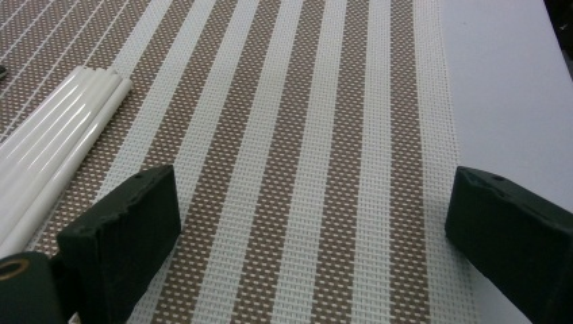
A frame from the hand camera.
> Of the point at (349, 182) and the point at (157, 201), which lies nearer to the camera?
The point at (157, 201).
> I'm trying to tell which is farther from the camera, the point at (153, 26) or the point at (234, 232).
The point at (153, 26).
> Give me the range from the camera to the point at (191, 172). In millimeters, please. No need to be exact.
107 mm.
